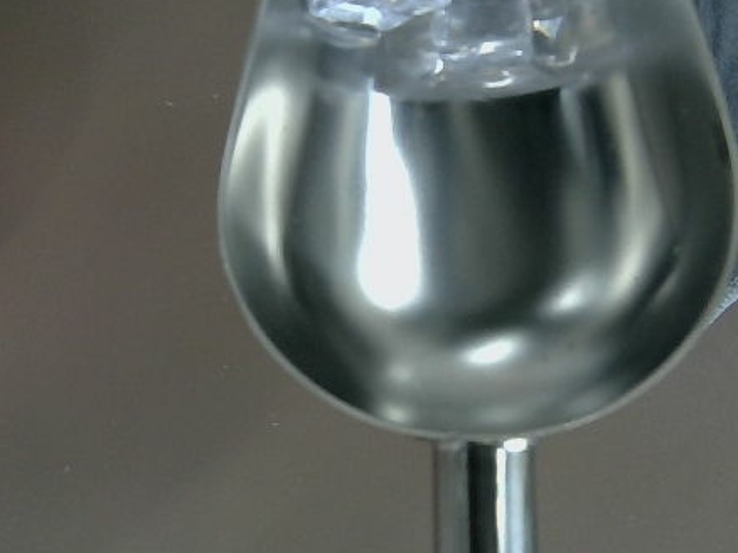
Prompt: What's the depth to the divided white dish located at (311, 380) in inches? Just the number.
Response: not found

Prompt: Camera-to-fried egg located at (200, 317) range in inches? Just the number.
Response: not in frame

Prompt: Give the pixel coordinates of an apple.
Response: not visible

